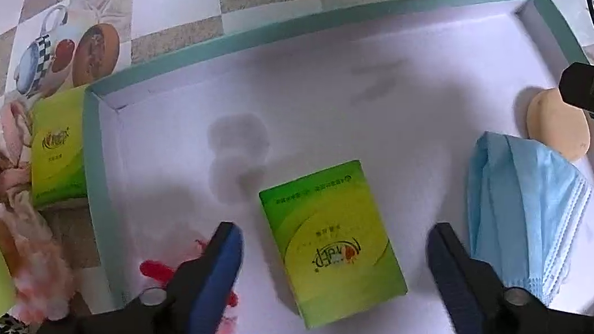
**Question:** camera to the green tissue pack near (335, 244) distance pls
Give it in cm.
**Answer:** around 13.8 centimetres

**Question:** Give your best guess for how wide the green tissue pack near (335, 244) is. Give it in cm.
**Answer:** around 4.6 centimetres

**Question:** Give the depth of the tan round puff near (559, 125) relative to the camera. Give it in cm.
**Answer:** around 17.5 centimetres

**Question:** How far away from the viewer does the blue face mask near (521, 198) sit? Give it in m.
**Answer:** around 0.143 metres

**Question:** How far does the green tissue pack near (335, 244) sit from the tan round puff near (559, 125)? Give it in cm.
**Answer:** around 14.8 centimetres

